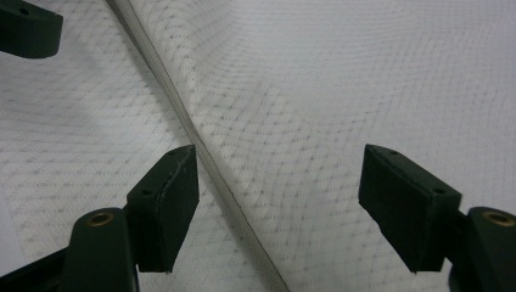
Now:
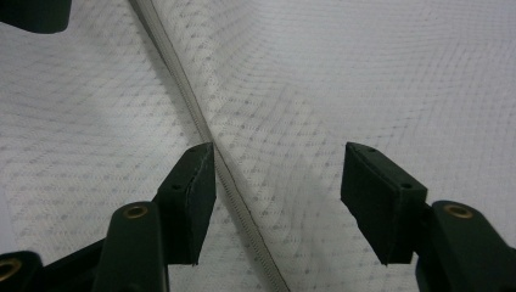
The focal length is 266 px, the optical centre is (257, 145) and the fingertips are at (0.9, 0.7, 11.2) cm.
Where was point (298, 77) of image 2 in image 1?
[274, 71]
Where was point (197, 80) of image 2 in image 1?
[178, 77]
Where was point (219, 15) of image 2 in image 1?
[195, 17]
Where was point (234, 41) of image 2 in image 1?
[211, 41]
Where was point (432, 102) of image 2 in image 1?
[402, 88]
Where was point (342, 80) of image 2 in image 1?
[316, 72]
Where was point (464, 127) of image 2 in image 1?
[432, 108]
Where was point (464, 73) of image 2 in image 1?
[430, 60]
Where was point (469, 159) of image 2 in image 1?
[438, 138]
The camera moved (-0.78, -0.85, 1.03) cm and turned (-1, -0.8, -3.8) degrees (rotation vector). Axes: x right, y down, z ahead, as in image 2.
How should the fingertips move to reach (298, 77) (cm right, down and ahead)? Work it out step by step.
Match in image 1: (274, 71)
Lens distortion: small
With the camera's turn undone = (274, 71) rotated by (1, 0.8, 3.8) degrees = (283, 67)
Shift in x = 283 − 298 = -15 px
Pixels from centre = 283 − 257 = 26 px
Depth = (focal length × move right − pixels from centre × move ahead) / shift = (266 × (-0.78) − 26 × 1.03) / (-15) = (-207.48 − 26.78) / (-15) = -234.26 / (-15) = 15.6 cm
Right of the camera = (x − centre x) × depth / focal length = (298 − 257) × 15.6 / 266 = 2.4 cm
Down from the camera = (y − centre y) × depth / focal length = (77 − 145) × 15.6 / 266 = -4.0 cm
Offset = (right, down, depth) − fingertips = (2.4, -4.0, 15.6) − (0.9, 0.7, 11.2) = (1.5, -4.7, 4.4) cm
Between the fingers? no
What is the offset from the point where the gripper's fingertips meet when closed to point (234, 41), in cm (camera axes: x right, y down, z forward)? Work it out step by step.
Match in image 1: (211, 41)
Lens distortion: small
With the camera's turn undone = (211, 41) rotated by (1, 0.8, 3.8) degrees = (222, 33)
Shift in x = 222 − 234 = -12 px
Pixels from centre = 222 − 257 = -35 px
Depth = (focal length × move right − pixels from centre × move ahead) / shift = (266 × (-0.78) − (-35) × 1.03) / (-12) = (-207.48 − (-36.05)) / (-12) = -171.43 / (-12) = 14.3 cm
Right of the camera = (x − centre x) × depth / focal length = (234 − 257) × 14.3 / 266 = -1.2 cm
Down from the camera = (y − centre y) × depth / focal length = (41 − 145) × 14.3 / 266 = -5.6 cm
Offset = (right, down, depth) − fingertips = (-1.2, -5.6, 14.3) − (0.9, 0.7, 11.2) = (-2.1, -6.3, 3.1) cm
Between the fingers? no
